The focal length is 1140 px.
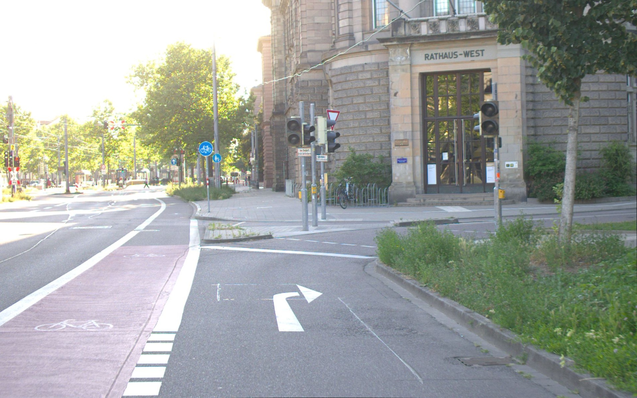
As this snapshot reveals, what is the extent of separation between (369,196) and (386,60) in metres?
6.00

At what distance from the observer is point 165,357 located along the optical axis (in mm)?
9923

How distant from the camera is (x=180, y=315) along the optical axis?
42.8 feet

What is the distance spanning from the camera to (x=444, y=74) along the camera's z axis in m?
47.4

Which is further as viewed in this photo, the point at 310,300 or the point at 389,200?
the point at 389,200

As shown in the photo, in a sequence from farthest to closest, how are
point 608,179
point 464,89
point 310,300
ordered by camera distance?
point 464,89
point 608,179
point 310,300

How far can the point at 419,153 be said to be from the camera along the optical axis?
47.3 m

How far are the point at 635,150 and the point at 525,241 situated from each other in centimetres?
3058

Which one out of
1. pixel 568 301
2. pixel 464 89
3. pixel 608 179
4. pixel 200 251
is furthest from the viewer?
pixel 464 89

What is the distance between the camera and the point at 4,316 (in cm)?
1290

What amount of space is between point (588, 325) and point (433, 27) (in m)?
38.1

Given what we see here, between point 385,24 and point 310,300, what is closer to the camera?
point 310,300

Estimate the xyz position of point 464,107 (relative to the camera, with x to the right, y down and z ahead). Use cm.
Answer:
(742, -433, 5700)

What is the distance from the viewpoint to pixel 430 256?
1636cm

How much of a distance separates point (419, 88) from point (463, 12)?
420 cm

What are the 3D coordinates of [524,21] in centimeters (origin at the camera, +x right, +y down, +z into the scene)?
(304, -251, 1658)

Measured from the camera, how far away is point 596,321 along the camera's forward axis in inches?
391

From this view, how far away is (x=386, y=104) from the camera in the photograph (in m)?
49.5

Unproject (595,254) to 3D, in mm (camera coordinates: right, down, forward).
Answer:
(4035, 863, 16445)

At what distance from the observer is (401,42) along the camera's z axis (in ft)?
155

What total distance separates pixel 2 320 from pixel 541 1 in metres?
8.42

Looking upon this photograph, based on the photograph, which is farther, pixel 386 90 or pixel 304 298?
pixel 386 90

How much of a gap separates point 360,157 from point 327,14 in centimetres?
1210
